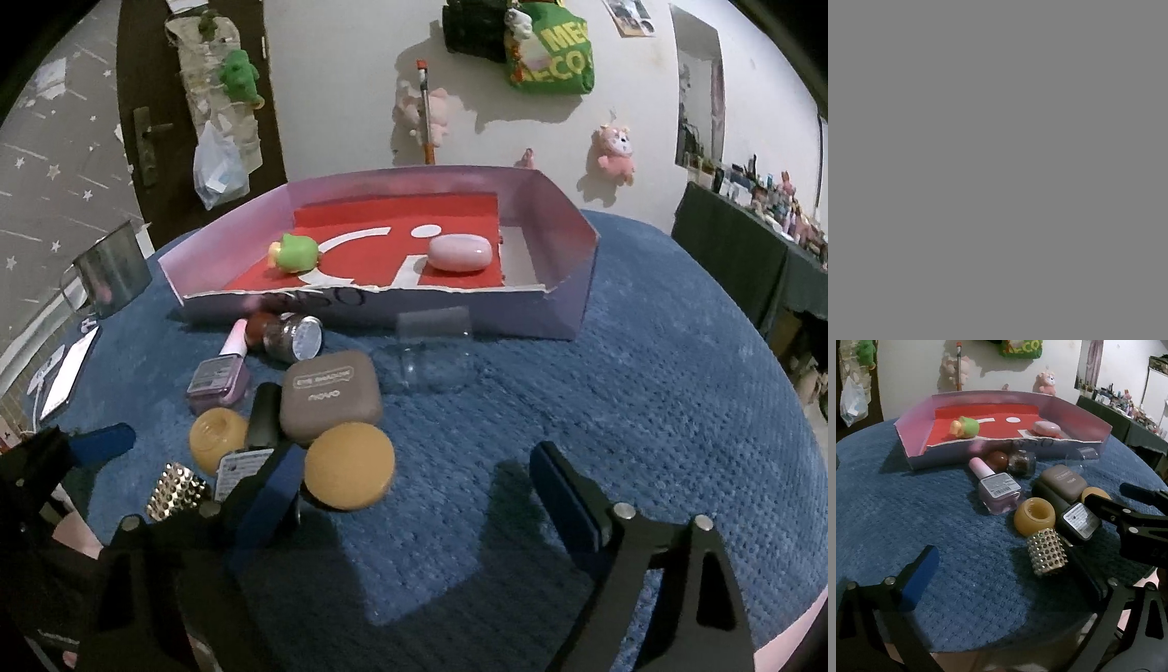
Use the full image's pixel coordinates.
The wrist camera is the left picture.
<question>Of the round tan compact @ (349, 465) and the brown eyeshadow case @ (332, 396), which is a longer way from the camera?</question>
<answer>the brown eyeshadow case</answer>
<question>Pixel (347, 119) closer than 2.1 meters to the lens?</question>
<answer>yes</answer>
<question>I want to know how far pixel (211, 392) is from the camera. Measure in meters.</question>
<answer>0.147 meters</answer>
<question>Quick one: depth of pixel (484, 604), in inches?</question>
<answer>3.3 inches</answer>
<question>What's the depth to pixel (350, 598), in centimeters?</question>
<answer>8.9 centimeters</answer>
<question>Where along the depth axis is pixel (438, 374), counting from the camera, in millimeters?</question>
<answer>166 millimeters</answer>
